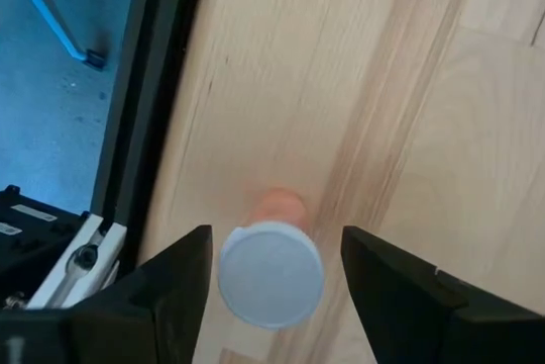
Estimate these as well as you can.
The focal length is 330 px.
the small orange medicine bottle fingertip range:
3.2 centimetres
